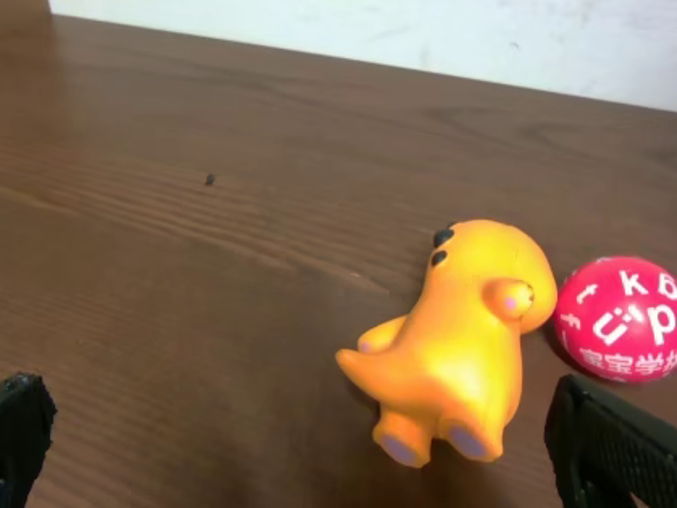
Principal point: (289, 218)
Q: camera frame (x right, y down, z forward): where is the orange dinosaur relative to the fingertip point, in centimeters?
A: (5.9, 2.5, 11.5)
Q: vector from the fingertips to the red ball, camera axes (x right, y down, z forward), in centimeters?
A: (15.9, 1.0, 15.0)
